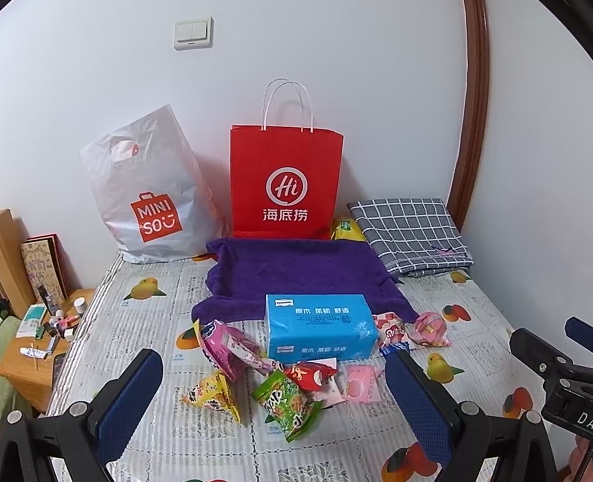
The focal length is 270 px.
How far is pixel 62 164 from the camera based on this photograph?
0.484m

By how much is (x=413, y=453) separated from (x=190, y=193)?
551 mm

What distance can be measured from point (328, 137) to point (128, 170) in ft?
1.266

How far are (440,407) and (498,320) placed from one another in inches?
22.97

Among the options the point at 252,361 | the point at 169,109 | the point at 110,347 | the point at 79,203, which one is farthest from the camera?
the point at 79,203

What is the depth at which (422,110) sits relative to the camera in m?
0.630

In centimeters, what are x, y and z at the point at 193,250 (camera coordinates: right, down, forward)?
(-21.9, 1.7, 54.3)

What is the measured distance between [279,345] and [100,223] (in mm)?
611

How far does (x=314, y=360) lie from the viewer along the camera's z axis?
34.3 cm

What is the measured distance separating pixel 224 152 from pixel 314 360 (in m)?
0.489

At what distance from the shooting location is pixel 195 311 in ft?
1.254

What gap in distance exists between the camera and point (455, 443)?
50mm

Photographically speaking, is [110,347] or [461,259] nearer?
[110,347]

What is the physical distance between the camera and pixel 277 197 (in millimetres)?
552

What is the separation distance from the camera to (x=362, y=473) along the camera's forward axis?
21.0 centimetres

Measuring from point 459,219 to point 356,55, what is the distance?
596mm

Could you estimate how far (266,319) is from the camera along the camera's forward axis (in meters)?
0.371

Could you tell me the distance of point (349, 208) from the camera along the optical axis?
681 mm

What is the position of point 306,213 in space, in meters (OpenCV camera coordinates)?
(0.022, -0.060, 0.581)

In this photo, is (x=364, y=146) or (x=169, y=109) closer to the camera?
(x=169, y=109)

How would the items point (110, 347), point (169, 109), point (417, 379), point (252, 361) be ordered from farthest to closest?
point (169, 109) → point (110, 347) → point (252, 361) → point (417, 379)

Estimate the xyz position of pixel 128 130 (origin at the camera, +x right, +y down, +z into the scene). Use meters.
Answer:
(-0.270, -0.193, 0.353)

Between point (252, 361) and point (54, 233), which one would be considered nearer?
point (252, 361)
